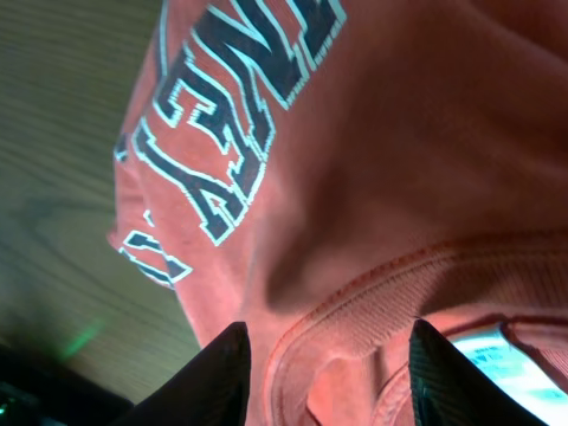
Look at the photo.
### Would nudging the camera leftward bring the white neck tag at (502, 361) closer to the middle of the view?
No

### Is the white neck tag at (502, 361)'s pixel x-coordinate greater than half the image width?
Yes

